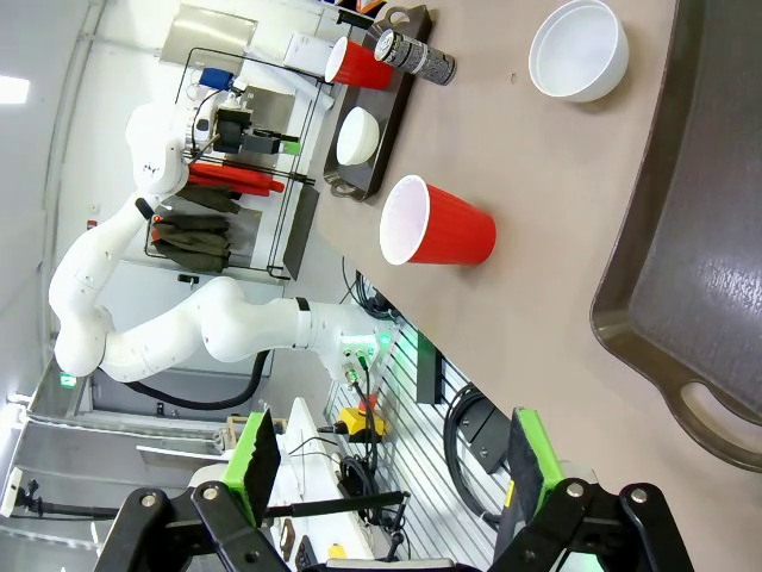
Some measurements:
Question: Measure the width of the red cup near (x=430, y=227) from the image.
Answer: 0.080m

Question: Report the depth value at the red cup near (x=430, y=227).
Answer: 0.419m

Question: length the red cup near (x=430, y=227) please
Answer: 0.130m

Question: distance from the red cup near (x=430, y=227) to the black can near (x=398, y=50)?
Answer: 0.300m

